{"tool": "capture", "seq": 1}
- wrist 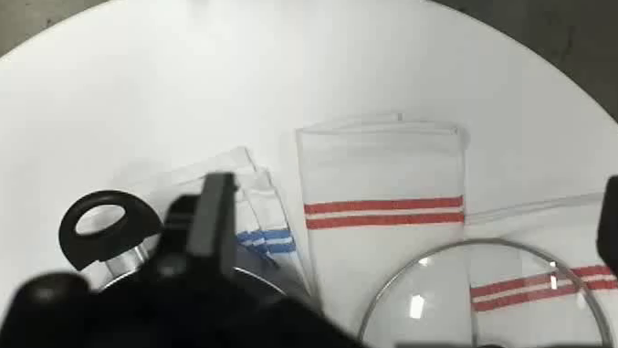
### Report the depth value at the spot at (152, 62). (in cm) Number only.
63.7

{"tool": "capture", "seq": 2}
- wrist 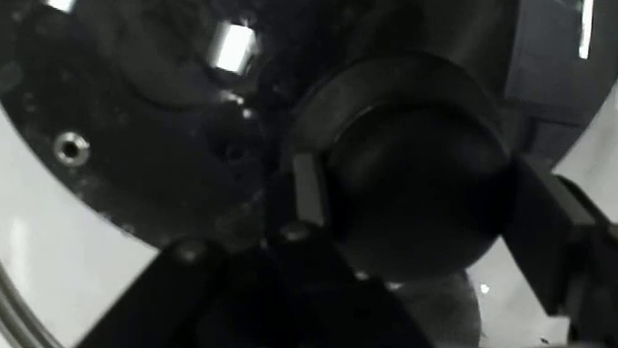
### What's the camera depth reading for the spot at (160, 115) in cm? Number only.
20.0

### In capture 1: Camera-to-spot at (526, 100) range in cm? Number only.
64.1

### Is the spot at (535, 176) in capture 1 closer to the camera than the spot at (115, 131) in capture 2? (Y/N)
N

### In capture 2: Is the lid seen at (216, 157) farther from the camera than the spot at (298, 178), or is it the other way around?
lid seen at (216, 157)

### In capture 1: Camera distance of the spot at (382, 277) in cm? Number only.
66.7

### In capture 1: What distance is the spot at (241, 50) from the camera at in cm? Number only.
63.5

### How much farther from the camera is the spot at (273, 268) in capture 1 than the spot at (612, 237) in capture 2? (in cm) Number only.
50.7

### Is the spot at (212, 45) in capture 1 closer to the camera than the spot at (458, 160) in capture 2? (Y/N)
N

